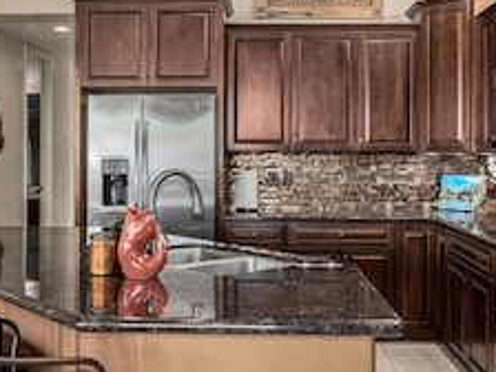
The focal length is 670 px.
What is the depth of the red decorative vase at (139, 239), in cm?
223.0
